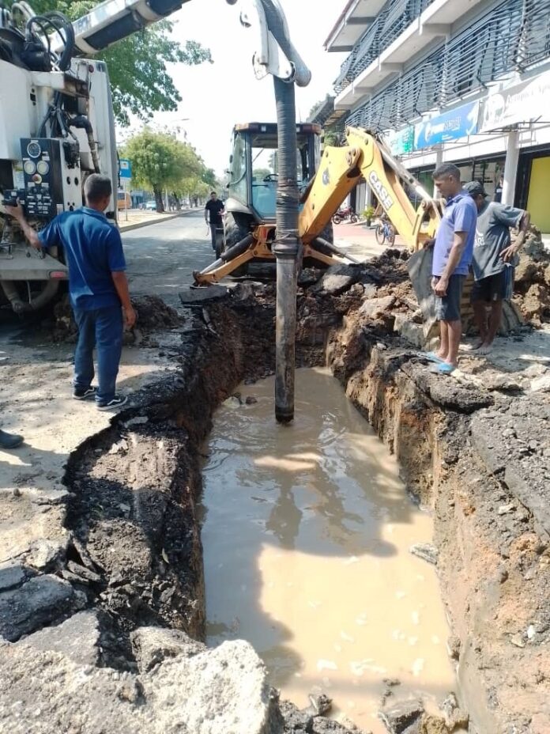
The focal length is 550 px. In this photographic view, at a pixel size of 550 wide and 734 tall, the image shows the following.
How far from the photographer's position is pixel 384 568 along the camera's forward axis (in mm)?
3904

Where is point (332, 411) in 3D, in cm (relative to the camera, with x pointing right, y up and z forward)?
(68, -53, 652)

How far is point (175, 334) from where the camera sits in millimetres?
6453

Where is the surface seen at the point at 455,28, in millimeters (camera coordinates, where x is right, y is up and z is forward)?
(5923, 11107, 17984)

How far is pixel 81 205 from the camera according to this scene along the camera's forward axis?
236 inches

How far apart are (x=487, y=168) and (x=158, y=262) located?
472 inches

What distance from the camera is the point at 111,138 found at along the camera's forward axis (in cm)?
770

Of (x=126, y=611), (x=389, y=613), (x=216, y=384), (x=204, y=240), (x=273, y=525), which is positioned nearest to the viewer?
(x=126, y=611)

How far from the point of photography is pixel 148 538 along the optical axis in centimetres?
304

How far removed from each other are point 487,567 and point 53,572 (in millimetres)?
2345

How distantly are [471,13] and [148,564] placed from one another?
64.0 ft

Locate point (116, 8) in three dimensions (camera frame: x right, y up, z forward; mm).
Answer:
(-1896, 4289, 6562)

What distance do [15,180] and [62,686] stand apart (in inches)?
201

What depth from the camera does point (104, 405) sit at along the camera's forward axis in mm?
4387

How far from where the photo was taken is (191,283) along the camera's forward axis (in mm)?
9547

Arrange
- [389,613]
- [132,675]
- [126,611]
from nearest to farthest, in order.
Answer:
[132,675] → [126,611] → [389,613]

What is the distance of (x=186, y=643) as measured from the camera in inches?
88.8

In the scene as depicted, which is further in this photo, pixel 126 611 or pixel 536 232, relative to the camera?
pixel 536 232

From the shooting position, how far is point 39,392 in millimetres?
4727

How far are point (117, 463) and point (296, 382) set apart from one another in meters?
3.96

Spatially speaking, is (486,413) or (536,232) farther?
(536,232)

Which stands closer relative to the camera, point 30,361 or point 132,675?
point 132,675

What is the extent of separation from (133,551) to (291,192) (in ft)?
10.9
